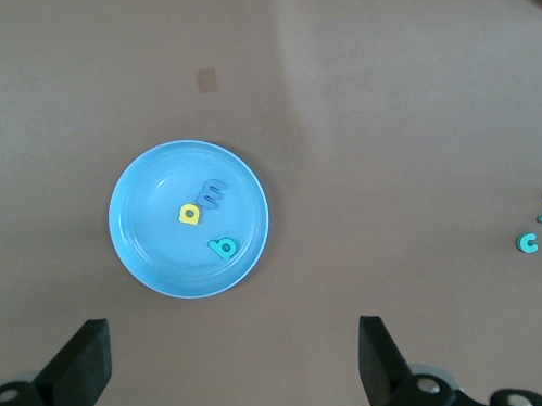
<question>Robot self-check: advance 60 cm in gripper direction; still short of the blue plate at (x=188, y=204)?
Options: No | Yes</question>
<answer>No</answer>
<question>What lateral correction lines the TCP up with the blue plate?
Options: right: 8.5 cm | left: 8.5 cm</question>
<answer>left: 8.5 cm</answer>
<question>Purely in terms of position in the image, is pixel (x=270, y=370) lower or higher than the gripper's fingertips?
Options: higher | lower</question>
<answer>lower</answer>
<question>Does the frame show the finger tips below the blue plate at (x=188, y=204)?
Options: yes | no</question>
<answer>yes</answer>
